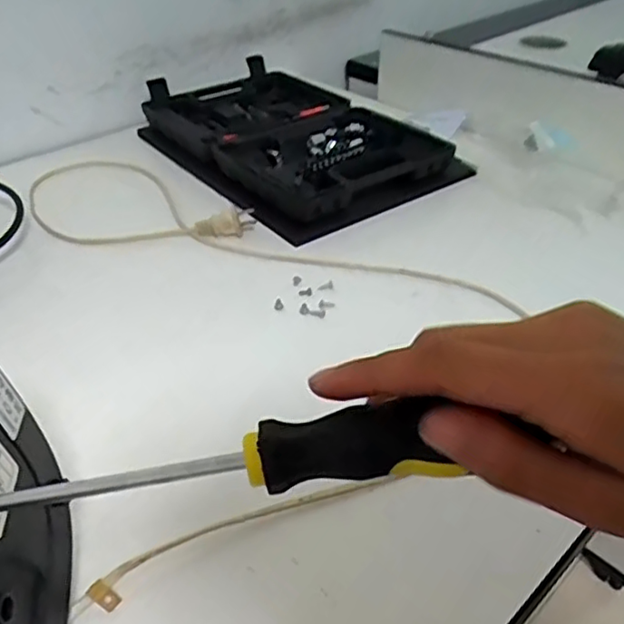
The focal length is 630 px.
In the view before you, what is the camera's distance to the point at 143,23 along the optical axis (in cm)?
79.3

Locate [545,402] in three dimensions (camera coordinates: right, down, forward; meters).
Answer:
(0.062, 0.024, 0.168)

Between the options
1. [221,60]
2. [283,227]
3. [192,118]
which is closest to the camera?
[283,227]

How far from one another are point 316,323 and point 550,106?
1.761 ft

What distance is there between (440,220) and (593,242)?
0.191 m

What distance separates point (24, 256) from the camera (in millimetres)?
573

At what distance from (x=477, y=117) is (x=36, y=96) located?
20.48 inches

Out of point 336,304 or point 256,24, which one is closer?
point 336,304

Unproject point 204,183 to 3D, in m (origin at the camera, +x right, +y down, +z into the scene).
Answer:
(-0.115, -0.138, 0.675)

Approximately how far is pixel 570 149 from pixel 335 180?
315mm

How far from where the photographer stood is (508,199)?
69.5cm

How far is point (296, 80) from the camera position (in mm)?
845

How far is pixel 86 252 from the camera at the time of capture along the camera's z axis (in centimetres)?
58.1

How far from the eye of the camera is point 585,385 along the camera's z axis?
0.167 metres

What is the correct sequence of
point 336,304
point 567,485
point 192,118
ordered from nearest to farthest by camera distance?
point 567,485
point 336,304
point 192,118

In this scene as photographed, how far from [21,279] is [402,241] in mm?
532

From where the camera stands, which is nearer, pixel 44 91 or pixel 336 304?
pixel 336 304

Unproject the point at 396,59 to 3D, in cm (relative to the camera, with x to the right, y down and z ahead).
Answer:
(11.6, -34.4, 85.7)

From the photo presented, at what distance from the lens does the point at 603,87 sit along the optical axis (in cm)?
68.8

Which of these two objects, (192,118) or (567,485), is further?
(192,118)

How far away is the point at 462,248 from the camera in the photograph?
2.790 feet

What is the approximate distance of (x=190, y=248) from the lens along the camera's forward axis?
576 millimetres

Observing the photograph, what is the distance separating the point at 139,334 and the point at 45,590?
0.238 meters
